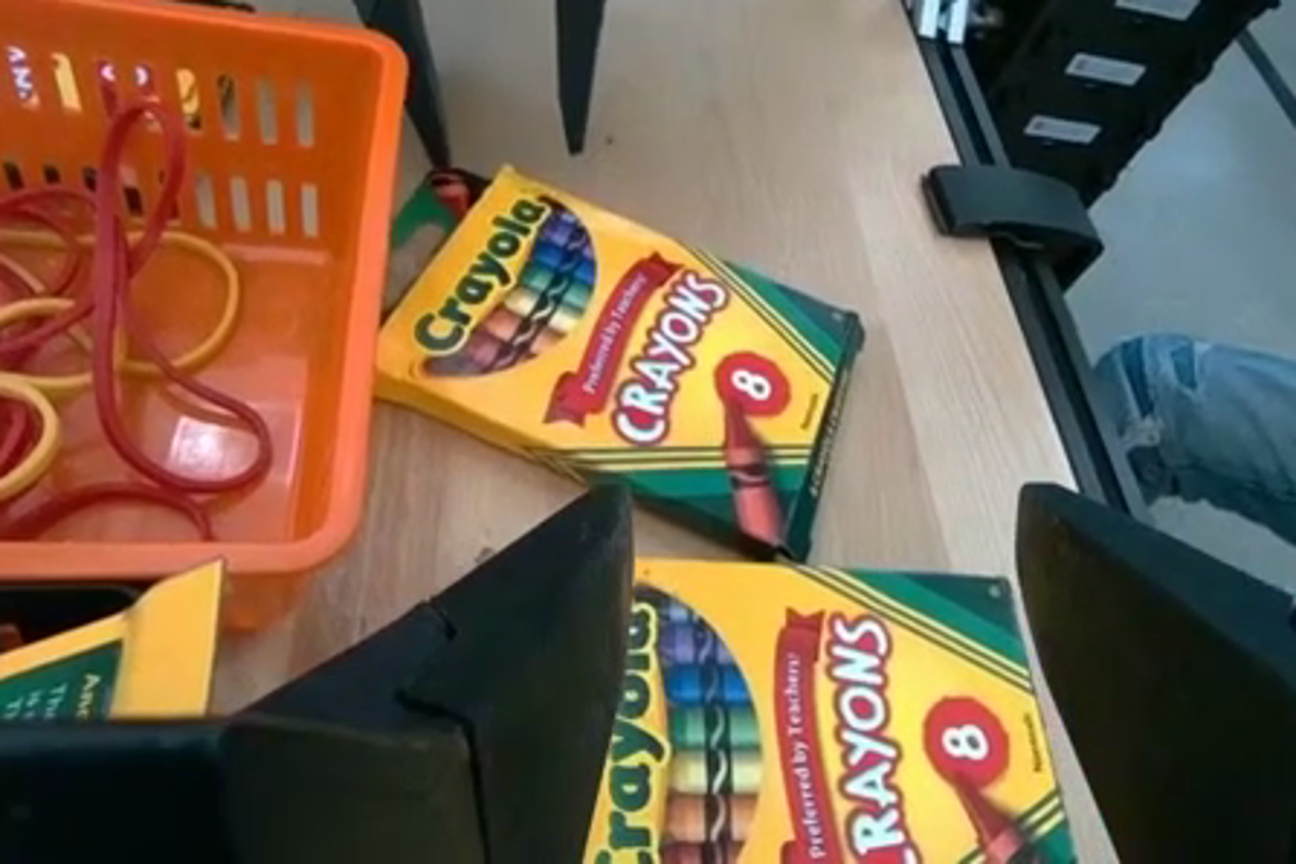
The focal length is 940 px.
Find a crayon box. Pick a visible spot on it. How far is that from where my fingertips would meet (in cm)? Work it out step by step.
Where the fingertips would meet: at (822, 515), depth: about 11.0 cm
Crayon box: at (642, 366), depth: about 21.7 cm
Ahead = object depth - fingertip depth = 21.7 - 11.0 = 10.7 cm
Right of the fingertips: about -3.2 cm
Down from the fingertips: about -1.5 cm
Total distance = sqrt(ahead^2 + right^2 + down^2) = sqrt(10.7^2 + (-3.2)^2 + (-1.5)^2) = 11.3 cm
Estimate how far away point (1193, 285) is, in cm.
168.4
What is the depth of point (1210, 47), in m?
0.49
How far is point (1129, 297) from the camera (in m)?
1.62
